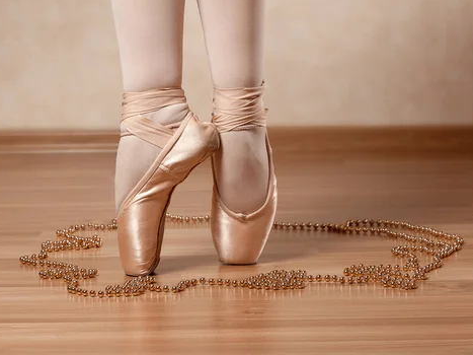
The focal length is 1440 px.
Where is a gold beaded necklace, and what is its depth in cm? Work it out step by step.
Location: (271, 277)
Endpoints: (22, 262), (460, 246)
Size in pixels = √((460 − 22)² + (262 − 246)²) = 438 px
Actual size ≈ 62.0 cm
Depth = focal length × actual size / size in pixels = 1440 × 62.0 / 438 = 203.8 cm
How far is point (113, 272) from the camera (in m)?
2.048
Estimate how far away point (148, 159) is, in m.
1.991
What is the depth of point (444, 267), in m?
2.060
